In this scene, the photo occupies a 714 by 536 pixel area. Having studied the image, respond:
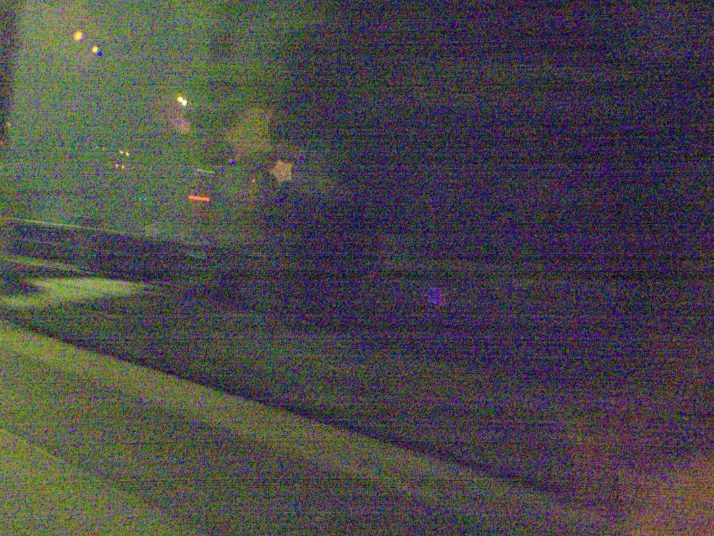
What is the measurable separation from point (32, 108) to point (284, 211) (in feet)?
25.9

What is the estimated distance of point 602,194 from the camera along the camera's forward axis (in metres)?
9.71

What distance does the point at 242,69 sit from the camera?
5.35 meters

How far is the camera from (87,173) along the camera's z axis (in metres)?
13.2

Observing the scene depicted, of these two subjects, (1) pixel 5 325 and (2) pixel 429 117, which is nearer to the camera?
(1) pixel 5 325

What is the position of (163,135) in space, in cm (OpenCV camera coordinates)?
(-394, -259, 1296)

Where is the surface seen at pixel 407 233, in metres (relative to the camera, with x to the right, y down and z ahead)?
(0.93, -0.63, 12.25)

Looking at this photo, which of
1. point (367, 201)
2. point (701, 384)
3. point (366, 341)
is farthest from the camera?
point (367, 201)

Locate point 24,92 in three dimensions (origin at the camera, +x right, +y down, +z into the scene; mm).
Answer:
(-7087, -3577, 13391)

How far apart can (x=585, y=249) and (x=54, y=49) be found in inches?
446

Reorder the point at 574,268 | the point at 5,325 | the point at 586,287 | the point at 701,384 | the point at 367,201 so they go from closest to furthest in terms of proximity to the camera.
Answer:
the point at 701,384 < the point at 5,325 < the point at 367,201 < the point at 586,287 < the point at 574,268

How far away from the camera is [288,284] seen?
854 centimetres

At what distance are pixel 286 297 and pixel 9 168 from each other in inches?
332

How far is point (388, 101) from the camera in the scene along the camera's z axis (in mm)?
7886

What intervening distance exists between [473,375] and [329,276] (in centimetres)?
252

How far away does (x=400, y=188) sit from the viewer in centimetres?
1229

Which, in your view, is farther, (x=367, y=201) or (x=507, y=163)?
(x=507, y=163)

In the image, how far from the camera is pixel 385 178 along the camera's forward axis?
33.1ft

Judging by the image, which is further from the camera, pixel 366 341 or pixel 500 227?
pixel 500 227

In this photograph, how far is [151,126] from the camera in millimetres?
12998

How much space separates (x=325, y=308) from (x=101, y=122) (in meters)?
7.39

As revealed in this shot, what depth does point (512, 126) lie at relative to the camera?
12.0m

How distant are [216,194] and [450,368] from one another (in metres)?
7.27
